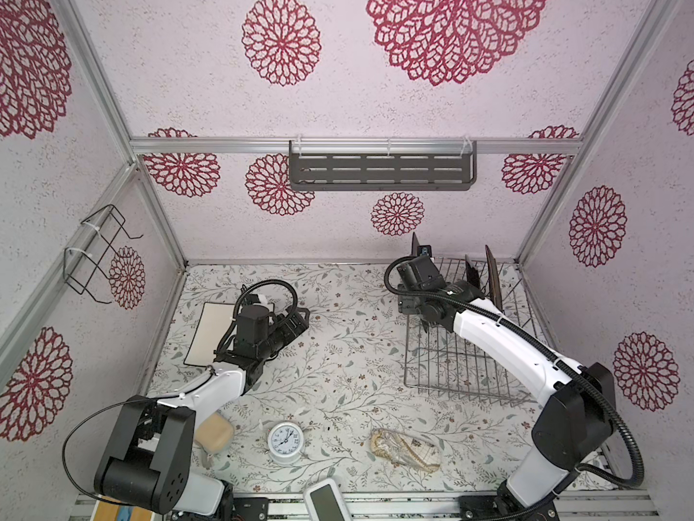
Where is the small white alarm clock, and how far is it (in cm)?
(285, 442), 81.9 cm
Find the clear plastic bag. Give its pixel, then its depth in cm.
(401, 449), 81.7 cm
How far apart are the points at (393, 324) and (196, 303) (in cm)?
61.3
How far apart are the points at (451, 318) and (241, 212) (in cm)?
77.9
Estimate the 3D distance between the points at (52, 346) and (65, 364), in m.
0.055
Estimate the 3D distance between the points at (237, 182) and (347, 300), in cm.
48.0
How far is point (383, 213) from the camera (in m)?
1.142
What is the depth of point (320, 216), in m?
1.147
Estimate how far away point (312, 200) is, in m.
1.097
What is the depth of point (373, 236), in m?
1.215
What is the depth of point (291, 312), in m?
0.822
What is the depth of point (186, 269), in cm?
124.3
